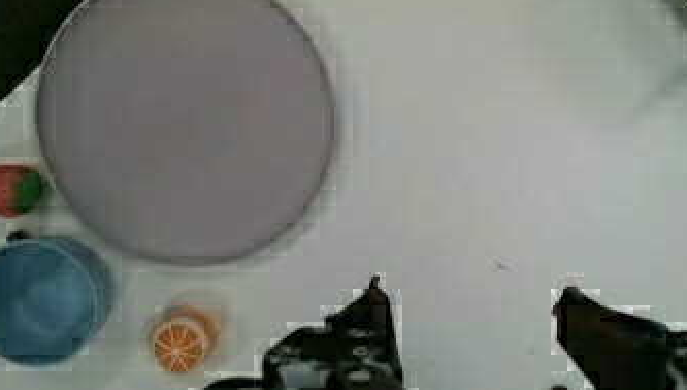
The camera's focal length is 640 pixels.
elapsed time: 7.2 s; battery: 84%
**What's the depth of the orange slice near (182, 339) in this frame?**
50.4 centimeters

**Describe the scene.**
A round greyish-lilac plate lies on a white surface, with a blue cup or bowl, a toy-like orange piece and part of a strawberry near it on the left. Two dark gripper fingers reach in from the bottom edge, open and holding nothing.

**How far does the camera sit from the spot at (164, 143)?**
53.2 centimeters

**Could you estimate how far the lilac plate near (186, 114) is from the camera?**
53.2 centimeters

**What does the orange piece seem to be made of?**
Probably plastic, like a toy.

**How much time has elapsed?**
The elapsed time is 7.2 s.

